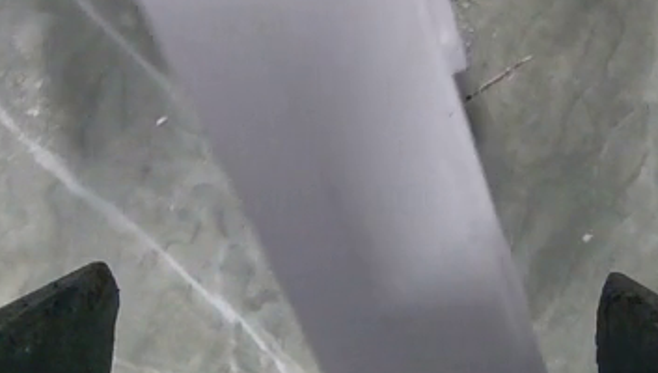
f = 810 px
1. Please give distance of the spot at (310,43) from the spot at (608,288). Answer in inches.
3.1 in.
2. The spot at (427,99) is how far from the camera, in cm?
9.7 cm.
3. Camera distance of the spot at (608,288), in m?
0.140 m.
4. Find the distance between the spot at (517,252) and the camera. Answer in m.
0.201 m.
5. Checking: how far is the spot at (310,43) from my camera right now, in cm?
9.3 cm.
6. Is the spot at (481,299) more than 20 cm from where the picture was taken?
No.
